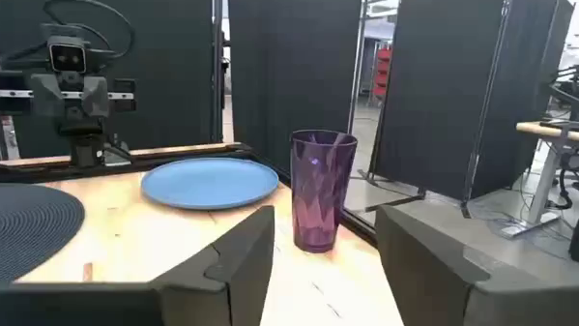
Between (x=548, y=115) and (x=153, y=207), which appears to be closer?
(x=153, y=207)

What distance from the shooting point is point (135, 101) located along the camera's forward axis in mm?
547

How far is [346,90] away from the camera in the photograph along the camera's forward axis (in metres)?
1.910

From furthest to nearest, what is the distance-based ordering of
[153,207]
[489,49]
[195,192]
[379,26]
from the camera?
[379,26]
[489,49]
[195,192]
[153,207]

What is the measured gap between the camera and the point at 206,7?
1.452 metres

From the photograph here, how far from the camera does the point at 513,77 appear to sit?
2465 millimetres

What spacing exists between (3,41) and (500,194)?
11.504 feet

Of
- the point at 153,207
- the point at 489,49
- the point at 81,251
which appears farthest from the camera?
the point at 489,49

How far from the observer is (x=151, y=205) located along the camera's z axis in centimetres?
54.5

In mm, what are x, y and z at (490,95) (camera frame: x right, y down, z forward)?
(1517, -511, 2319)

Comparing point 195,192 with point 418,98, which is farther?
point 418,98

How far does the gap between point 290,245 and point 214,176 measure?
1.001 feet

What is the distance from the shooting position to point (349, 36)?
1807 millimetres

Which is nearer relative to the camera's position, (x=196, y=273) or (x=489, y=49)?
(x=196, y=273)

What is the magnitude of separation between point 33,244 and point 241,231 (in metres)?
0.471

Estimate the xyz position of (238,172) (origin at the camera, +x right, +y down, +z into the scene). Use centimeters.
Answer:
(-11.6, 2.2, 71.6)

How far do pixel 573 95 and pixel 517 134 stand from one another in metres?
0.649

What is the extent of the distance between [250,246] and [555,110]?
10.180 ft

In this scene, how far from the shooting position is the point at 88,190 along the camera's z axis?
0.587 metres

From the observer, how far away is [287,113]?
69.75 inches

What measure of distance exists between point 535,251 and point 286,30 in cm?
205.7

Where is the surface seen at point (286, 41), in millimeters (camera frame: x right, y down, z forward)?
(-15, -641, 1645)

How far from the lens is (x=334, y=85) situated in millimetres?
1863
